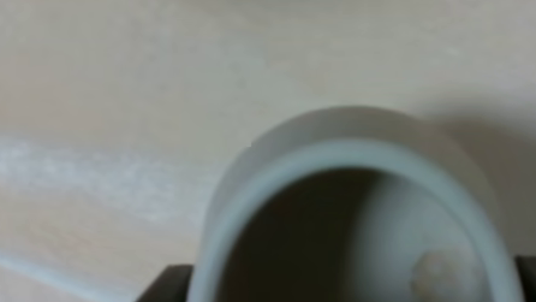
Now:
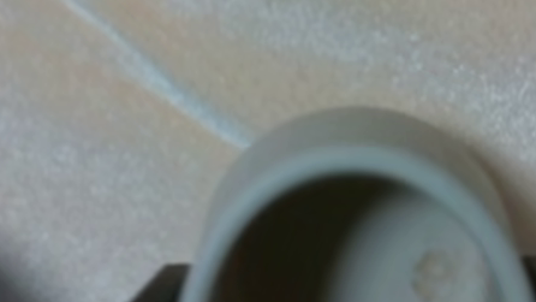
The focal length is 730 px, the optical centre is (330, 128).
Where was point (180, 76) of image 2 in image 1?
out of view
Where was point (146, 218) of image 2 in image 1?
out of view
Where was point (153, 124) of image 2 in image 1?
out of view
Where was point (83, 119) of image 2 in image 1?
out of view
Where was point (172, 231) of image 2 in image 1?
out of view
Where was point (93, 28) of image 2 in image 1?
out of view
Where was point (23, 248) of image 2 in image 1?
out of view
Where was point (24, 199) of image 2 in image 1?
out of view
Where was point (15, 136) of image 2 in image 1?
out of view
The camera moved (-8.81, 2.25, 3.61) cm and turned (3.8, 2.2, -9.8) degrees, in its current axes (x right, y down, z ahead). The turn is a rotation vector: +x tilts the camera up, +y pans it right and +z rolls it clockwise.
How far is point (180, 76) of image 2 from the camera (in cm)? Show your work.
Match in image 1: out of view, so can't triangulate
Depth by eye: about 14.1 cm
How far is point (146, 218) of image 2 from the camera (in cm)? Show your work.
Match in image 1: out of view, so can't triangulate
Depth by eye: about 14.9 cm
